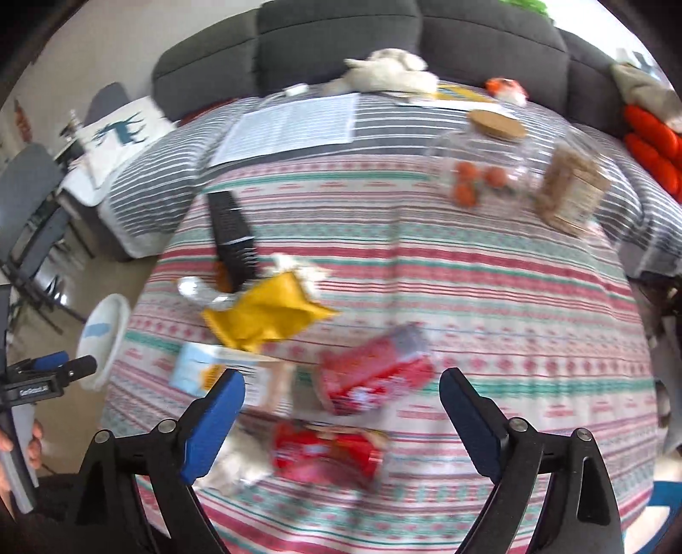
### Is the distance from the camera to the printed sheet seen at (294, 126) smaller than the distance from the camera to the white crumpled scrap seen at (239, 462)? Return a boolean.
false

### Range to the black remote seen at (232, 237) in centimetres?
19.4 cm

### Of the two, the table seen at (426, 272) and the crumpled yellow wrapper seen at (264, 318), which one is farther back?
the table

### What is the depth separation between the pale blue carton seen at (200, 370) and the surface at (168, 110), the farther of the two in centimetres?
47.0 cm

### What is the depth value of the surface at (248, 144) in centimetres?
43.3 cm

